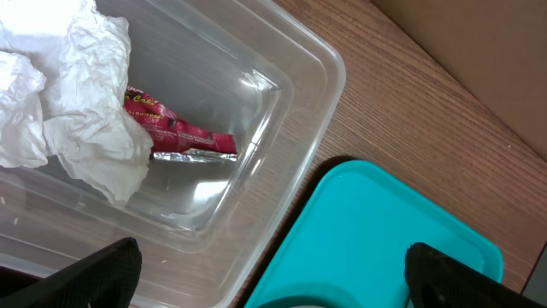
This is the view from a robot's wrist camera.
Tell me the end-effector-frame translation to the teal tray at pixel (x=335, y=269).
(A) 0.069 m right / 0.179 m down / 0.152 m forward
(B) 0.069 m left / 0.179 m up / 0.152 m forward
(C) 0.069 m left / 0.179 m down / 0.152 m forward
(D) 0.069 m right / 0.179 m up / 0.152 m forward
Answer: (A)
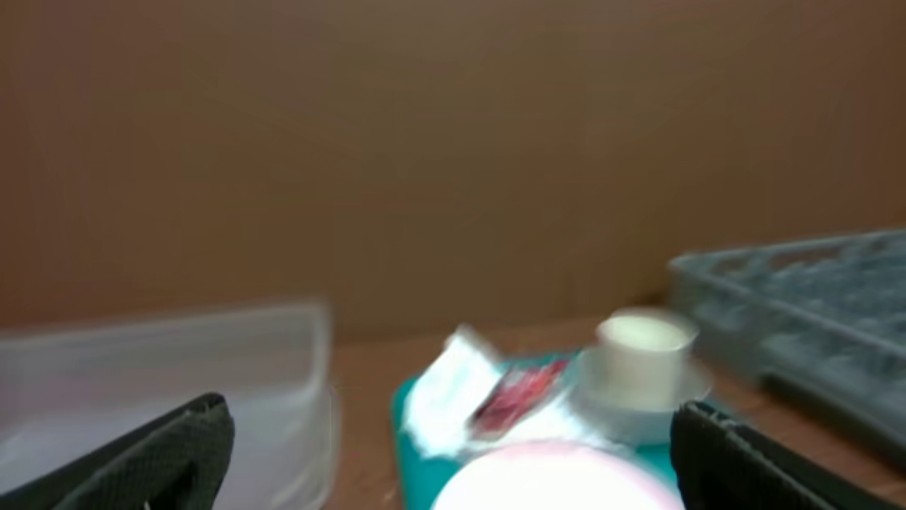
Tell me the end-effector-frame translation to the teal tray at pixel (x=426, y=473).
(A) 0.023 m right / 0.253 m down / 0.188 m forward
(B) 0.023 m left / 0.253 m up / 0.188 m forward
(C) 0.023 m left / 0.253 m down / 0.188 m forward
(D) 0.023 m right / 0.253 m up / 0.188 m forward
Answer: (C)
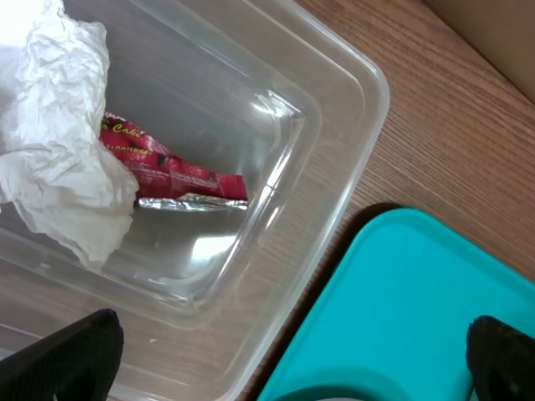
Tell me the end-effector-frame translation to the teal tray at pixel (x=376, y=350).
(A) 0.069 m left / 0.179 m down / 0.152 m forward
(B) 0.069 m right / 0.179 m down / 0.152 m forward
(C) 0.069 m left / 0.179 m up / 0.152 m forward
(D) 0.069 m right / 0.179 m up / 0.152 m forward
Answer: (B)
